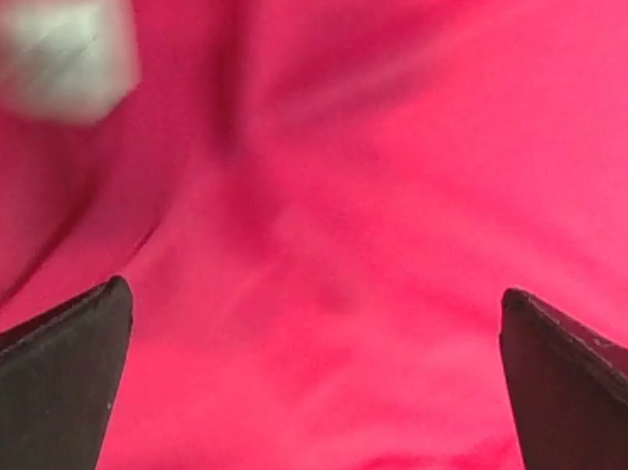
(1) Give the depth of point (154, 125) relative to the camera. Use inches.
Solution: 7.0in
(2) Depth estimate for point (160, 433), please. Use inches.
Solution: 8.9in
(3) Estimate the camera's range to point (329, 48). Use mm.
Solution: 185mm
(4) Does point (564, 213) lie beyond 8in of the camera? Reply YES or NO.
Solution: YES
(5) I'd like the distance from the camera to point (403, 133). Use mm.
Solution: 209mm
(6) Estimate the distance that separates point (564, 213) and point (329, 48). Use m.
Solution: 0.132m
